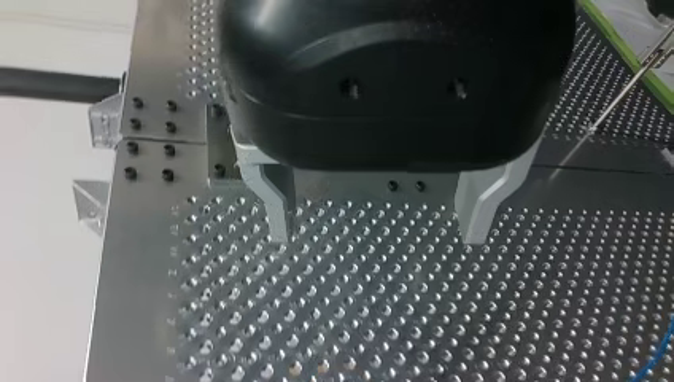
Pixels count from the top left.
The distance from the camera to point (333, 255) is 41.1 centimeters.
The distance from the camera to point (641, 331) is 45.1 centimeters.
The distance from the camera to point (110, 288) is 34.1 centimeters.
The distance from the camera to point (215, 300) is 35.7 centimeters.
